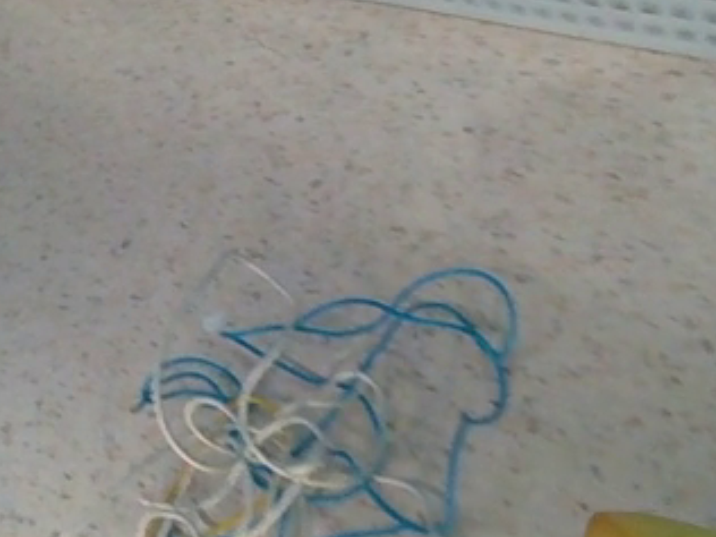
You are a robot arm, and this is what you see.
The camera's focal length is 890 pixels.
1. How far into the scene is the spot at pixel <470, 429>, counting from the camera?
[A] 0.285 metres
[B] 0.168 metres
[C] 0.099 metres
A
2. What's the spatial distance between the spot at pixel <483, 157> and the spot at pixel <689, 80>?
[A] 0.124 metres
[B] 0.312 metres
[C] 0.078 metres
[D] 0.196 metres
C
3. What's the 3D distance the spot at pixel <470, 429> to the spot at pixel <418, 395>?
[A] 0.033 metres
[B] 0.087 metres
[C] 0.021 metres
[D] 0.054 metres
C
